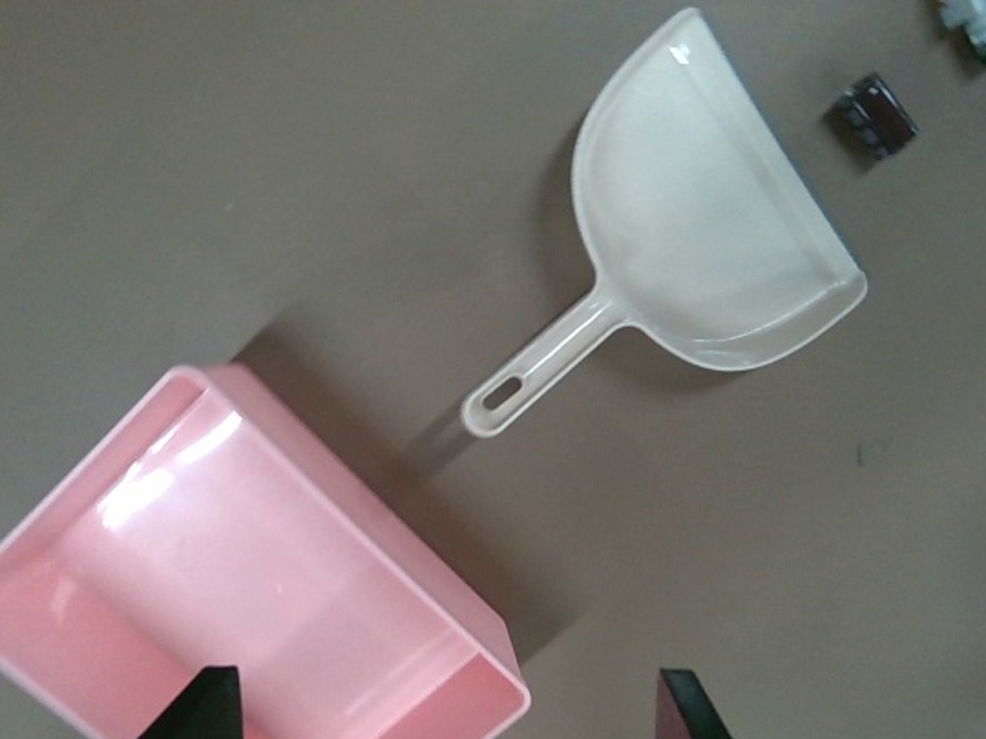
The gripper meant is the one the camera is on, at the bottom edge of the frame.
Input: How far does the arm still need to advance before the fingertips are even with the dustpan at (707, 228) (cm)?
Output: The dustpan at (707, 228): 36.0cm.
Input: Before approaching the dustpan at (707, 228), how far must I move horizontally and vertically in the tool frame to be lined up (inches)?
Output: It's 6.4in to the right and 7.4in up.
